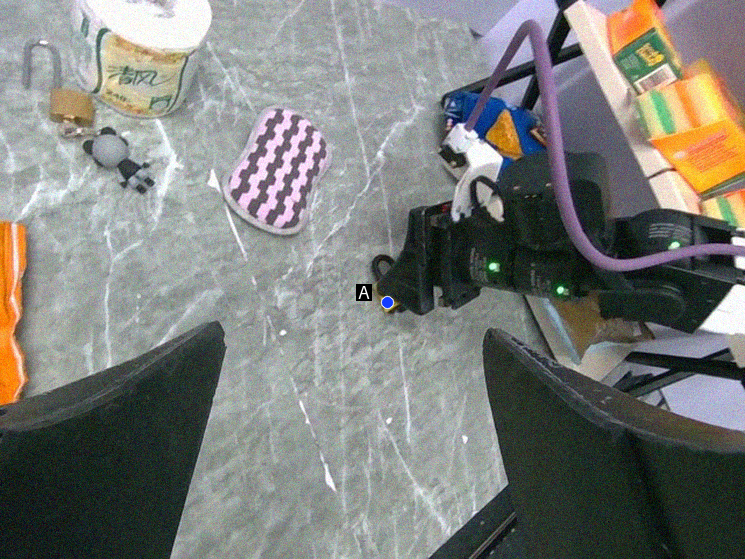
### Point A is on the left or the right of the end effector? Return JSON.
{"estimate": "right"}

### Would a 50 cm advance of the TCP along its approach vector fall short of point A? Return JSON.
{"estimate": false}

